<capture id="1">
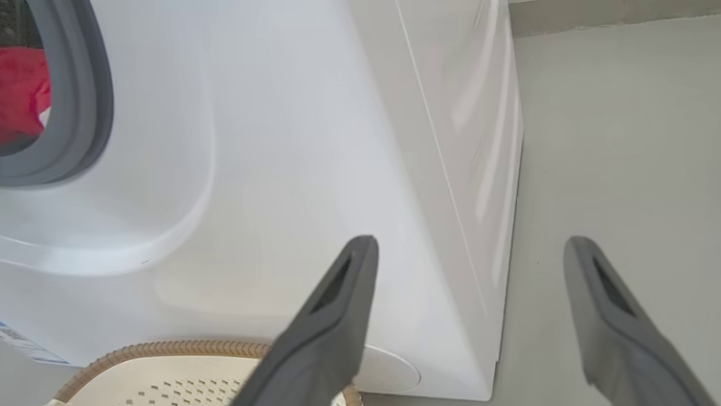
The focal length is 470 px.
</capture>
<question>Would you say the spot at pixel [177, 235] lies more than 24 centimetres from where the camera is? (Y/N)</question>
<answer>Y</answer>
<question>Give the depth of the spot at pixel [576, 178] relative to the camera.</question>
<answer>62.0 centimetres</answer>
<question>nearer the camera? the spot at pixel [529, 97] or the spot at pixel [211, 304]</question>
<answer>The spot at pixel [211, 304]</answer>
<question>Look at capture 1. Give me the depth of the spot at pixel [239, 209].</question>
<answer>30.0 centimetres</answer>
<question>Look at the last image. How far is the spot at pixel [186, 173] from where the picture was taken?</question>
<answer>31.7 centimetres</answer>
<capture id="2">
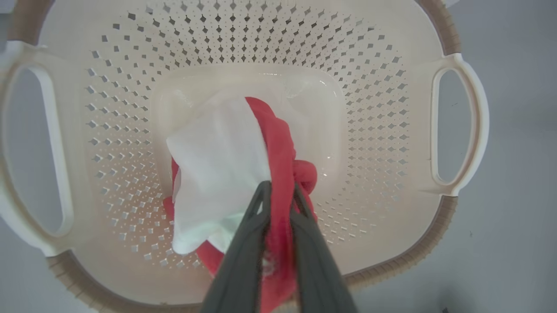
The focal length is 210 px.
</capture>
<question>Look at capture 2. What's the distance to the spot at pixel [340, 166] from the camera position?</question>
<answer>23.0 centimetres</answer>
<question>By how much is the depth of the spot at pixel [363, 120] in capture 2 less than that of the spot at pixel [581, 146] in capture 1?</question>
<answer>45.5 centimetres</answer>
